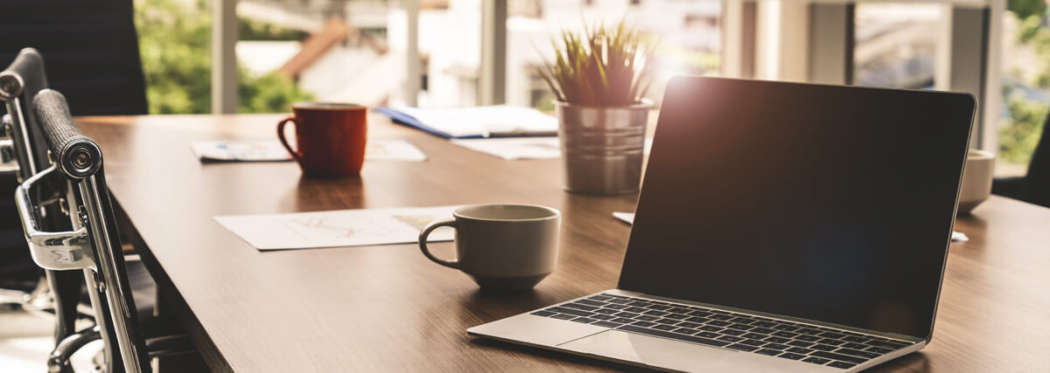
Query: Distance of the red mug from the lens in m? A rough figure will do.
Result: It's about 1.9 metres away.
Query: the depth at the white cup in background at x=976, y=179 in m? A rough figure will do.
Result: Around 1.7 metres.
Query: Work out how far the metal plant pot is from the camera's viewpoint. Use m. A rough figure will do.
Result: The depth is 1.8 metres.
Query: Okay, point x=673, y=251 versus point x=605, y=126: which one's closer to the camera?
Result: That would be point x=673, y=251.
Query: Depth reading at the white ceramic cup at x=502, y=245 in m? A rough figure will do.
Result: About 1.3 metres from the camera.
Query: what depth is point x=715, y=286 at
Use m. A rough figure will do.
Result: I'd say 1.3 metres.
